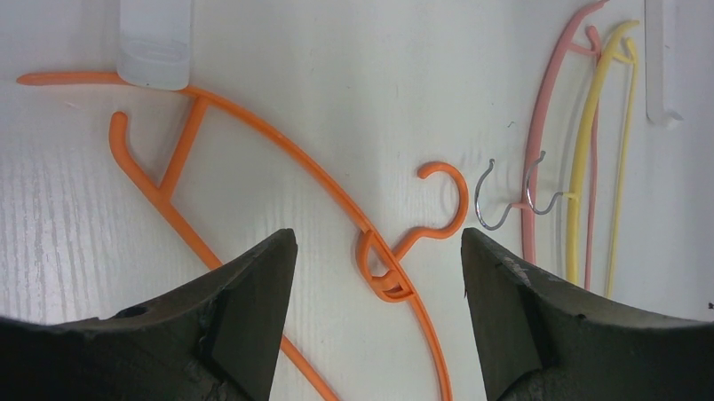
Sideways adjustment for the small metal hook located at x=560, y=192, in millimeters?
Right: 163 mm

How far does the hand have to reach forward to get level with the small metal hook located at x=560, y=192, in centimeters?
13.5 cm

